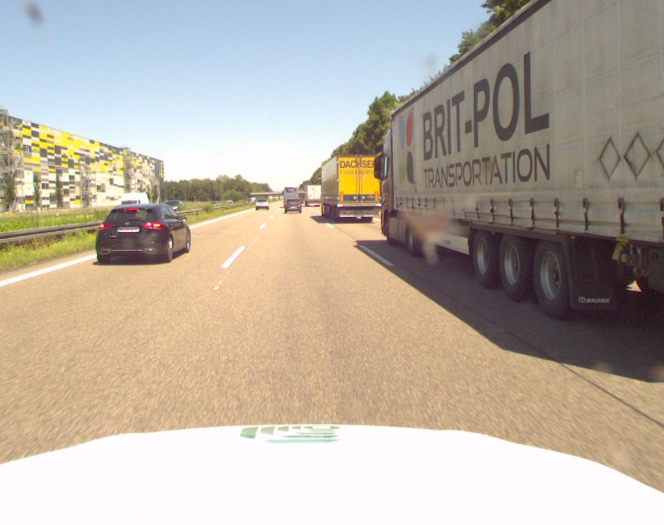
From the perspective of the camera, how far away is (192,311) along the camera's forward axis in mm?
8409

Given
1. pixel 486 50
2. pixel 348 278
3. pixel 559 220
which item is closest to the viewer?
pixel 559 220

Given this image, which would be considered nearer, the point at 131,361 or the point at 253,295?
the point at 131,361

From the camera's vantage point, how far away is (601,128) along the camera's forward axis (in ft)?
20.6

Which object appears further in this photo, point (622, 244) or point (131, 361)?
point (622, 244)

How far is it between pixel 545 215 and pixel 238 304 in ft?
14.0

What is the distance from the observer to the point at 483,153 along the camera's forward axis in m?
9.79

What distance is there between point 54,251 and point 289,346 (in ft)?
41.5

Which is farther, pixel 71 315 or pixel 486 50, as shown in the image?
pixel 486 50

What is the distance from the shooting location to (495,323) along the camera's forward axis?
756 centimetres

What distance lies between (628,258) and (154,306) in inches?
234

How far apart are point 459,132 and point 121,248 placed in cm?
694

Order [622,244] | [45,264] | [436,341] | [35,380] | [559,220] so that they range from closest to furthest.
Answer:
[35,380] → [622,244] → [436,341] → [559,220] → [45,264]

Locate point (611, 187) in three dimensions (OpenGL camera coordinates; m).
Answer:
(2.71, 0.74, -6.20)

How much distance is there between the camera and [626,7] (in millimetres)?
5675

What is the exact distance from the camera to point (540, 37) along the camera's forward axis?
753cm

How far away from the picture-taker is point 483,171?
982 centimetres

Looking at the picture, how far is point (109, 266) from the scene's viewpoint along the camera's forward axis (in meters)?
13.9

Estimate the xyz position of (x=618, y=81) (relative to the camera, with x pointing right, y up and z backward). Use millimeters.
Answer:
(2700, 1711, -5919)

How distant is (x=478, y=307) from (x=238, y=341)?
351cm

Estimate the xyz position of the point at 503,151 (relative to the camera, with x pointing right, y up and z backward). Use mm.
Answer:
(2441, 1597, -8968)

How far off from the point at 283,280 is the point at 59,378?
6298 mm

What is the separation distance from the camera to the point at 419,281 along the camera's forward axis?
11.3 m
